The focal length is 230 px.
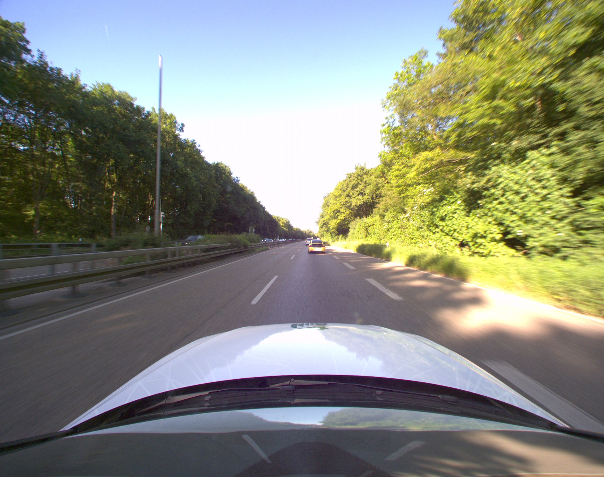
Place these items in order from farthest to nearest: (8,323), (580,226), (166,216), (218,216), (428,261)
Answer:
(218,216) > (166,216) > (428,261) > (580,226) > (8,323)

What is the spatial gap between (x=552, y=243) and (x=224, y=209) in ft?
212

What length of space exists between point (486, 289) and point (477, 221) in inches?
246

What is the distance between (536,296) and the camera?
5620mm

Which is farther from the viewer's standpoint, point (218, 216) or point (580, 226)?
point (218, 216)

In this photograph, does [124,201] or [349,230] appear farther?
[349,230]

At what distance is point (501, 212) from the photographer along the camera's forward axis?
10224mm

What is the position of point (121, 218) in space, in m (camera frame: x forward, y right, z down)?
(32.42, -26.49, -2.65)

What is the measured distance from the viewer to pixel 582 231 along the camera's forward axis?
767cm

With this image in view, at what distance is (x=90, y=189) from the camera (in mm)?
26388

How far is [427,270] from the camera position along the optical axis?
1069 centimetres

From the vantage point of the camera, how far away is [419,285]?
7.22 m

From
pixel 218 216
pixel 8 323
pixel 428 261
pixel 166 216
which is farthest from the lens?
pixel 218 216

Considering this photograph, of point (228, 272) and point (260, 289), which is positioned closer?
point (260, 289)

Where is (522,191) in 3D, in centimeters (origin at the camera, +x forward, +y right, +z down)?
(919, 880, -182)

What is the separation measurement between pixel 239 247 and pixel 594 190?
18.7 meters

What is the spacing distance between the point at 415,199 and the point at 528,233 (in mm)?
7298

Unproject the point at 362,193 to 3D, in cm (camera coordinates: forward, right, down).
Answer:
(4707, 1179, -894)

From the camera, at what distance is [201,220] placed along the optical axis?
5007 centimetres

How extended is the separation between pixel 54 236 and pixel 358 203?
42308 millimetres

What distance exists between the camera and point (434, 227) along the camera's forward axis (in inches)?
613

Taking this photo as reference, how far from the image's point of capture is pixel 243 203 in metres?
61.1

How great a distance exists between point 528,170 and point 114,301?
14626 millimetres
